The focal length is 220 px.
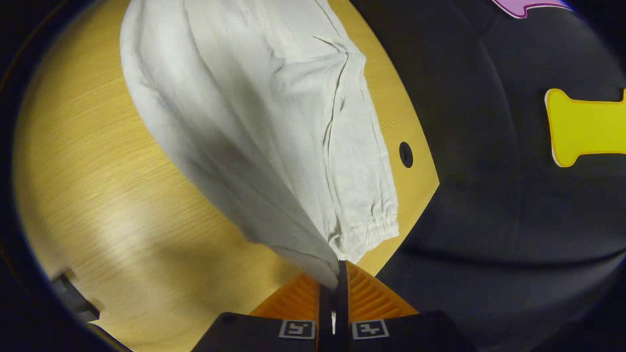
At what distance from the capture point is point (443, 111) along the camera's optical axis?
1.248 feet

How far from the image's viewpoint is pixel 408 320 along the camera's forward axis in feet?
0.184

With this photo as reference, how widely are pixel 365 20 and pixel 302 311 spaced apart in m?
0.628

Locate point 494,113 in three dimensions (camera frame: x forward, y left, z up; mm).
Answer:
(276, -339, 135)

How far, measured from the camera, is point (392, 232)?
27.5 cm

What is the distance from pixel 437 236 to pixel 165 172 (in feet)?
1.994

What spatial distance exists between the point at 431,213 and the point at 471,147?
0.238 meters

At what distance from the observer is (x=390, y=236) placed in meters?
0.274

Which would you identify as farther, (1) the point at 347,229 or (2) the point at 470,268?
(2) the point at 470,268

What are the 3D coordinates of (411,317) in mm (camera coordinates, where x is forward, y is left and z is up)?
(58, -36, -63)

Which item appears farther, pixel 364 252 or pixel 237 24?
pixel 364 252

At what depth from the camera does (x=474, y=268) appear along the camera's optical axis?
377 mm

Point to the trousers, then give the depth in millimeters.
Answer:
[262, 100], 194 millimeters

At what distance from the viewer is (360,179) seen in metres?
0.270

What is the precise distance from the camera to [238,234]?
0.566ft

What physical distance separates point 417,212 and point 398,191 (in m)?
0.089

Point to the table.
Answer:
[103, 193]

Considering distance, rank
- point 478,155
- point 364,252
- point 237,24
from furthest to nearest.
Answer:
point 478,155
point 364,252
point 237,24

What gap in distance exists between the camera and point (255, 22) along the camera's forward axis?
0.194m
